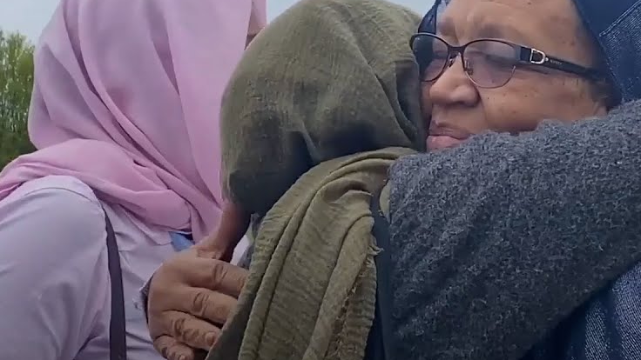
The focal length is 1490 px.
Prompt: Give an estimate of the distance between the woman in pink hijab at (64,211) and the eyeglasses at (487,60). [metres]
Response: 0.44 metres.

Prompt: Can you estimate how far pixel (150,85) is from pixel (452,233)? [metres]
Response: 0.54 metres.

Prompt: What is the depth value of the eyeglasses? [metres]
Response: 1.27 metres.

